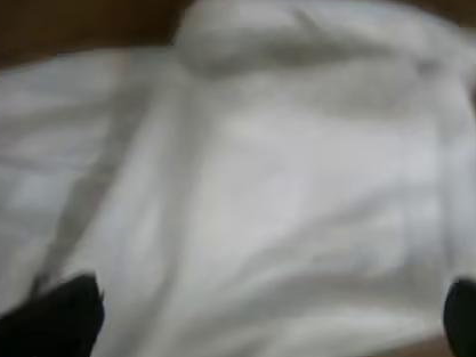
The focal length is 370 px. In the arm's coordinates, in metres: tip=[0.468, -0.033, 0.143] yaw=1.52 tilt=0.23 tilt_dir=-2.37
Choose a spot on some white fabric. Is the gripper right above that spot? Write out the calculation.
White fabric: at (325, 194)
Spot straight below the gripper: (314, 151)
Gap right in the picture ≈ 0.008 m
Gap up in the picture ≈ -0.029 m
Picture right, in the arm's axes = (cos(yaw), sin(yaw)) = (cos(1.52), sin(1.52)) = (0.051, 0.999)
Picture up, in the arm's axes = (-sin(yaw), cos(yaw)) = (-0.999, 0.051)
Move = gap right × picture right + gap up × picture up = 0.008 × (0.051, 0.999) + (-0.029) × (-0.999, 0.051) = (0.029, 0.007) m
New position = tip + move = (0.468, -0.033) + (0.029, 0.007) = (0.497, -0.026) m
Distance to move = √(0.029² + 0.007²) = 0.030 m
Lined up (within 0.02 m)? 0.030 ≥ 0.02, so no
